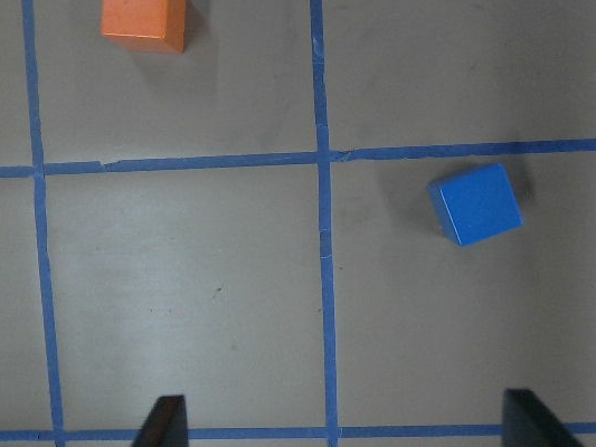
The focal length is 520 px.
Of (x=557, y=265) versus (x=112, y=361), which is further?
(x=112, y=361)

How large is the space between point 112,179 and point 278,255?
156 mm

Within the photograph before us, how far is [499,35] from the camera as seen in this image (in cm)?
41.4

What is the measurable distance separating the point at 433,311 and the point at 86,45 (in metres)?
0.367

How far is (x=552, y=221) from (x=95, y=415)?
0.428 metres

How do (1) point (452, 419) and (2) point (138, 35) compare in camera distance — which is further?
(1) point (452, 419)

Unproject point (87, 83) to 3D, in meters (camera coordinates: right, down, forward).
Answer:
(-0.177, -0.118, 0.438)

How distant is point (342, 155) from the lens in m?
0.431

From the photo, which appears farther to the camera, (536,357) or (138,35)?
(536,357)

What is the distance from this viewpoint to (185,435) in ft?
0.476

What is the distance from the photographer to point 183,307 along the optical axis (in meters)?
0.452

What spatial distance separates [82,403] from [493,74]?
17.80 inches

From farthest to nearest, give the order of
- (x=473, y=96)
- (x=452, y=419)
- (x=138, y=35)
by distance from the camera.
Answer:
(x=452, y=419) → (x=473, y=96) → (x=138, y=35)

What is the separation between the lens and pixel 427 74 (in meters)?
0.421

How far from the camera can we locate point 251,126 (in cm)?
43.3

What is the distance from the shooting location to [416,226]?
1.422 ft

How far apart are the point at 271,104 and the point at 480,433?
332mm

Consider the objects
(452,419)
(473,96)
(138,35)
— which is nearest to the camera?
(138,35)

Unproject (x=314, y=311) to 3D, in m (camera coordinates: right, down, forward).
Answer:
(0.014, 0.075, 0.446)

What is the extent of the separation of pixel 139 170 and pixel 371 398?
0.279 metres

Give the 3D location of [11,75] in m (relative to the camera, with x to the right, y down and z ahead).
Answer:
(-0.243, -0.126, 0.441)

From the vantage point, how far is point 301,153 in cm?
43.3

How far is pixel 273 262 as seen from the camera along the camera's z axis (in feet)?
1.455
